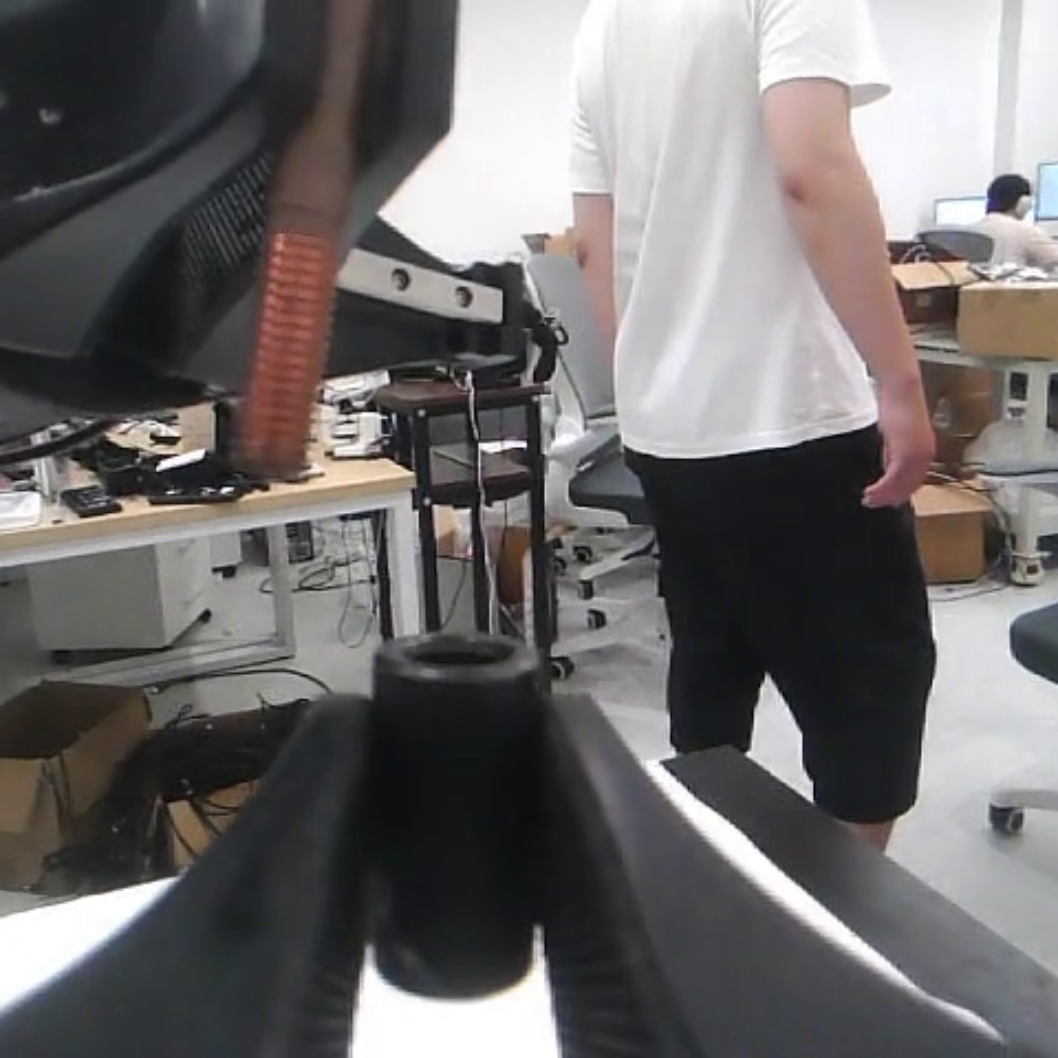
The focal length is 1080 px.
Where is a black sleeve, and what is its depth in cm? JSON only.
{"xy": [455, 829], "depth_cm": 10.5}
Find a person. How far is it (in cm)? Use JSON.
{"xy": [739, 375], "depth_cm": 121.8}
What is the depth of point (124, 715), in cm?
207.6
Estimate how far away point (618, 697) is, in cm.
254.4
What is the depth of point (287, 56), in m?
0.107
